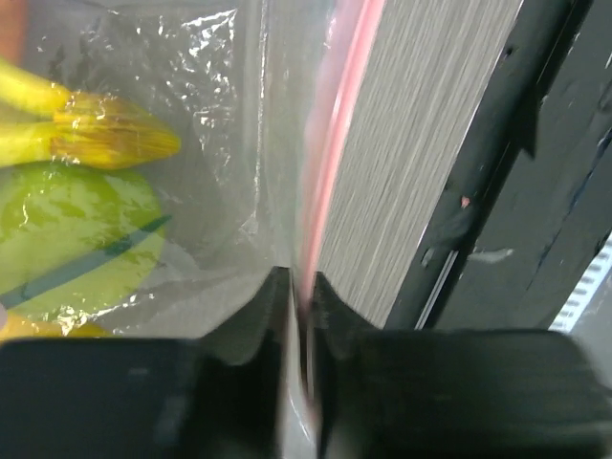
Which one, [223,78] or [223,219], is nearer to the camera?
[223,78]

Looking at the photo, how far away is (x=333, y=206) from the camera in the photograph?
0.239 m

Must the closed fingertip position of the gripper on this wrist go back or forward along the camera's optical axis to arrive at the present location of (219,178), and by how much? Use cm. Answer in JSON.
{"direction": "forward", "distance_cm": 7.1}

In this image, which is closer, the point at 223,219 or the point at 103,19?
the point at 103,19

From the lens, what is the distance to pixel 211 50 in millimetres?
195

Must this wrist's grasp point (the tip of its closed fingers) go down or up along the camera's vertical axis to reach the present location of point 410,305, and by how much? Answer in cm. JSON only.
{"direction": "down", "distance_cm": 3.8}

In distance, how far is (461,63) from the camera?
0.721 feet

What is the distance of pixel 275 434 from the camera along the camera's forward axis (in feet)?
0.239

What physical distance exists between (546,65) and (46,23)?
0.930 ft

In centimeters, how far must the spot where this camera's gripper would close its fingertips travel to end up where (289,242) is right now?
9.4

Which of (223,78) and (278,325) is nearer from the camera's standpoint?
(278,325)

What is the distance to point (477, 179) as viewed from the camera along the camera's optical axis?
25.8cm

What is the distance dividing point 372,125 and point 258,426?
0.194 meters

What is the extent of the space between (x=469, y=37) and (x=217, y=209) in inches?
7.02

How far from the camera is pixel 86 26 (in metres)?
0.181

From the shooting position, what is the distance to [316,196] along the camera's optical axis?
0.767ft

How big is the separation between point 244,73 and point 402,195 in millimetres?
122

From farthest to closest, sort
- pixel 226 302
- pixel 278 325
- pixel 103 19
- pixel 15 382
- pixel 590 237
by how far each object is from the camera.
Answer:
pixel 590 237 > pixel 226 302 > pixel 103 19 > pixel 278 325 > pixel 15 382

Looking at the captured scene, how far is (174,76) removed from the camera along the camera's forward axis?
19.6cm

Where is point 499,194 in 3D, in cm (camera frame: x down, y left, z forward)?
(-2.6, -13.3, 25.8)

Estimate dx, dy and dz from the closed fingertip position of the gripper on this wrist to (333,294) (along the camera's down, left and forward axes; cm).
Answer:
(0.1, -1.1, -3.5)

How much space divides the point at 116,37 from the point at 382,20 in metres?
0.139

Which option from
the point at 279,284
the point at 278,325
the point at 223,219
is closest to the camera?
the point at 278,325

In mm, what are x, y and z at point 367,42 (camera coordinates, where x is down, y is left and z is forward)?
(-105, -34, 206)

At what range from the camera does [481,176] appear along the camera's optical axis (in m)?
0.258

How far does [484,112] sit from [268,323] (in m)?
0.217

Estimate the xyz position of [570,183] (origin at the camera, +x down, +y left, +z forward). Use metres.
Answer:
(-0.034, -0.186, 0.262)
